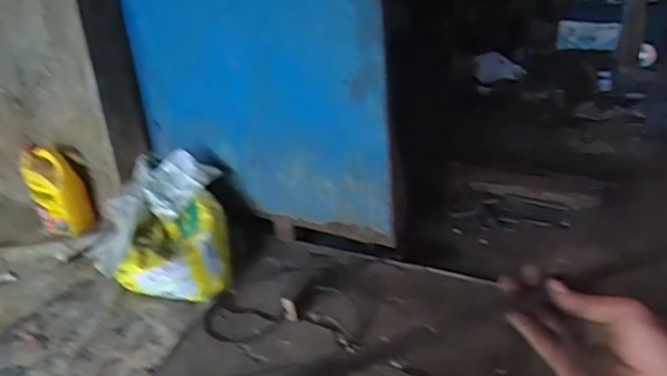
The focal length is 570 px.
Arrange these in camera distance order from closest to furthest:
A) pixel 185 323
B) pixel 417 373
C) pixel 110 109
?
pixel 417 373, pixel 185 323, pixel 110 109

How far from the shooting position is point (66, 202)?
6.246ft

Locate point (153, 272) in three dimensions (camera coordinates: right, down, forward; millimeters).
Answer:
(-478, 225, 1513)

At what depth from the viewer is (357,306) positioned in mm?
1406

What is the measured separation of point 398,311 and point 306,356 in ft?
0.82

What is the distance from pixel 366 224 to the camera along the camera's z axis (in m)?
1.55

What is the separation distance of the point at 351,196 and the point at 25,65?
1.26 m

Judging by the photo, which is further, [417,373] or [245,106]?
[245,106]

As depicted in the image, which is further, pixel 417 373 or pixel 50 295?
pixel 50 295

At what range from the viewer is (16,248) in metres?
1.88

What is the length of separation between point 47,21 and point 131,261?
863mm

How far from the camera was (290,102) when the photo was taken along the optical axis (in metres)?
1.60

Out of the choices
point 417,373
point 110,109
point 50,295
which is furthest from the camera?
point 110,109

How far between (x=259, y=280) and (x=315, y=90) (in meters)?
0.55

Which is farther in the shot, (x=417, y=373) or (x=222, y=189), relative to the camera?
(x=222, y=189)

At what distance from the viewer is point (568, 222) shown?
1741mm

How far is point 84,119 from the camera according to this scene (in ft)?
6.15

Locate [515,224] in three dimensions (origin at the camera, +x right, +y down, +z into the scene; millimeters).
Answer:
(556, 113, 1740)

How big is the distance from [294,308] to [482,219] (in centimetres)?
72.0

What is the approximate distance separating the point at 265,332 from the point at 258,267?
33.3cm

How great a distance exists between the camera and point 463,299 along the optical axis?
139.7 centimetres

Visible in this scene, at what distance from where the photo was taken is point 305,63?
1.48 meters

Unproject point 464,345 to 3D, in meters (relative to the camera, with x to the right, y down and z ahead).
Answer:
(0.285, 0.343, 1.238)
